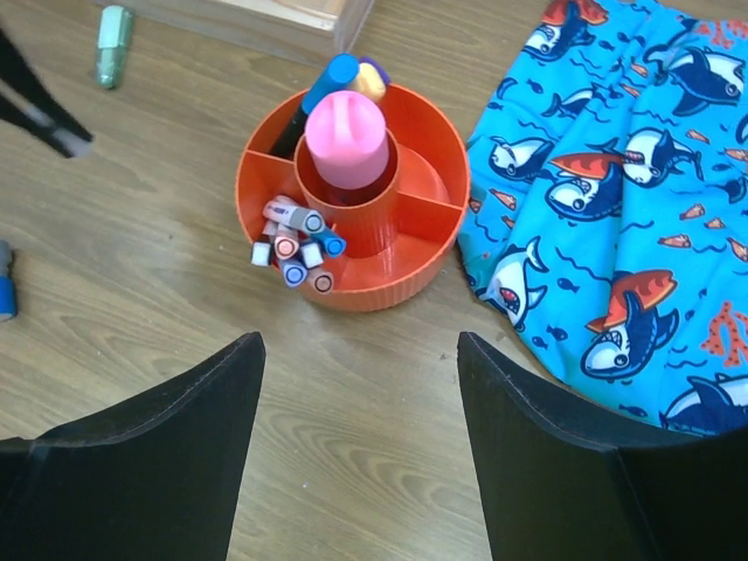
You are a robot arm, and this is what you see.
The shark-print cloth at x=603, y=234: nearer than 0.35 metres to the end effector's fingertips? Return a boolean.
true
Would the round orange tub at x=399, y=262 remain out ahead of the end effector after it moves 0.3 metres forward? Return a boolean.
false
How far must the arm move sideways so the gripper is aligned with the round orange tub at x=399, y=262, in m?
right 0.024
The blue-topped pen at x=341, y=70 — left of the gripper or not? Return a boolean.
true
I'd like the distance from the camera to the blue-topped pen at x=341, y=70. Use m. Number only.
0.247
